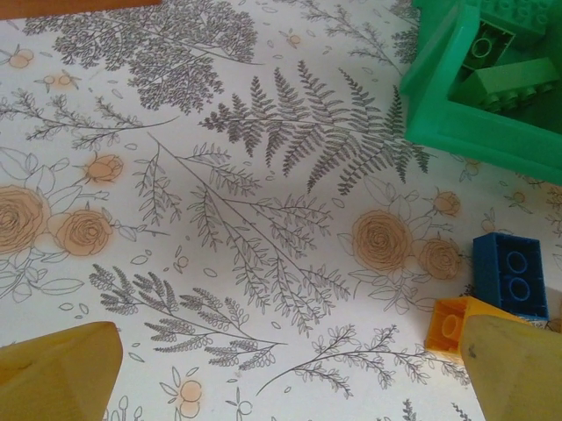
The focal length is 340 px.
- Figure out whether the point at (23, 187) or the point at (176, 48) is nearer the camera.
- The point at (23, 187)
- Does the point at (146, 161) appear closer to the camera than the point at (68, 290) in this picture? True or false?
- False
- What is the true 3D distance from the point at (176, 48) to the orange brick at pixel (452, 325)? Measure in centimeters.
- ~24.9 cm
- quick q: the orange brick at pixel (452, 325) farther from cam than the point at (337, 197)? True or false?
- False
